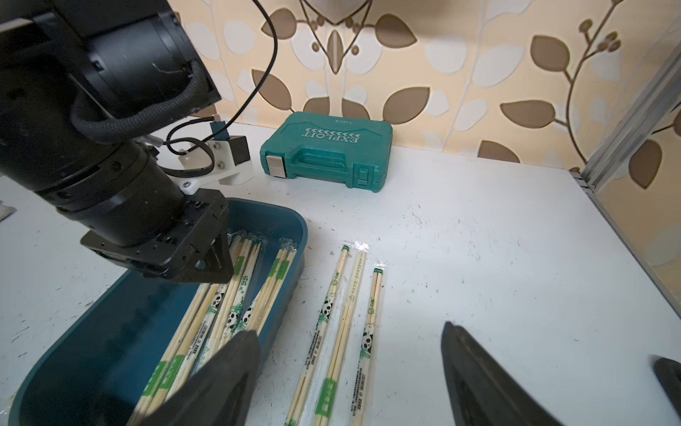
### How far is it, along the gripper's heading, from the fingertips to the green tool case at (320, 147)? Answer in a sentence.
Projected onto the approach axis, the distance from the fingertips to the green tool case at (320, 147) comes to 41 cm.

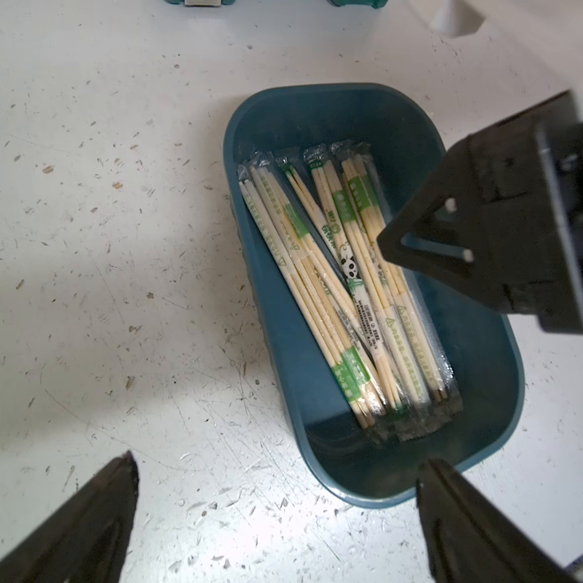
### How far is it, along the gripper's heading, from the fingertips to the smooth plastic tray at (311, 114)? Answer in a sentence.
Projected onto the approach axis, the distance from the fingertips to the smooth plastic tray at (311, 114) comes to 21 cm.

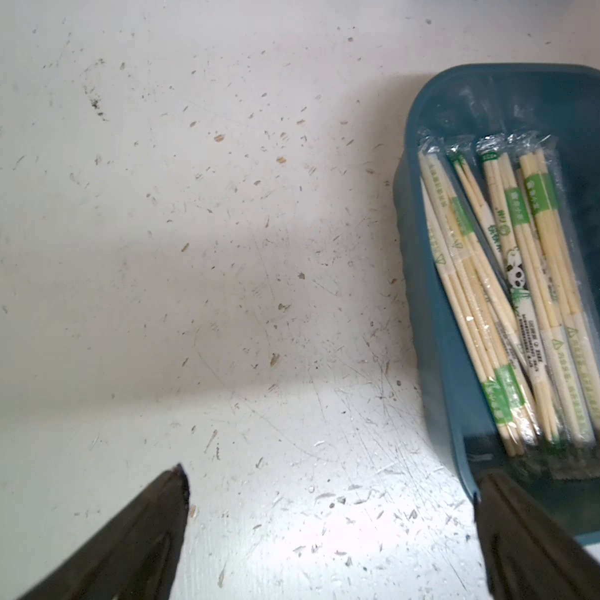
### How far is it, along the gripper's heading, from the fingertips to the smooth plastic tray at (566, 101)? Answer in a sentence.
Projected onto the approach axis, the distance from the fingertips to the smooth plastic tray at (566, 101) comes to 19 cm.

